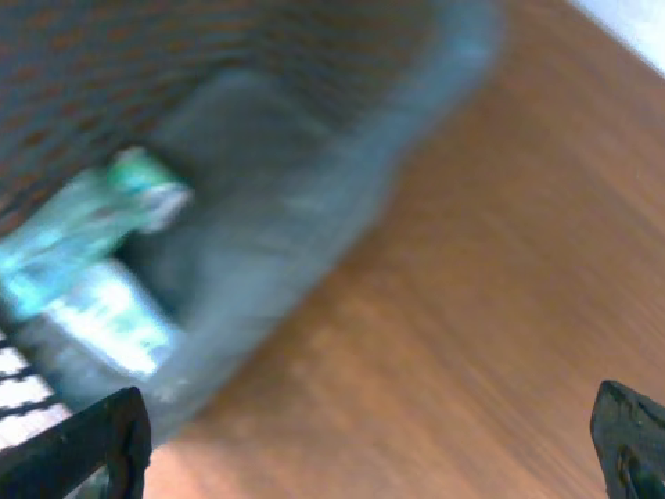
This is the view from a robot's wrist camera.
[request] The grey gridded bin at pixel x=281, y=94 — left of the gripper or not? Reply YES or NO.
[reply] YES.
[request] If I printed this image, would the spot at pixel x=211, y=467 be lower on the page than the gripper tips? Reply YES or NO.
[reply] YES.
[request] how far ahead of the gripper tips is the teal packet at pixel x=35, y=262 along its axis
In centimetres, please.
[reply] Roughly 22.2 centimetres ahead of the tips.
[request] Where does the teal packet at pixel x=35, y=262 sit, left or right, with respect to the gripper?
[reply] Left, judging by the image.
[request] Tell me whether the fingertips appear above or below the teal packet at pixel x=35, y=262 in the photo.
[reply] In the photo, the fingertips are below the teal packet at pixel x=35, y=262.
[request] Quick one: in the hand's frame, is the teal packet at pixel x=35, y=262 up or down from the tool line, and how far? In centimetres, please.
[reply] It's 8.2 centimetres down.
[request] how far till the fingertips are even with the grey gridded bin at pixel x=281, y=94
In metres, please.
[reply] About 0.337 metres along the axis.
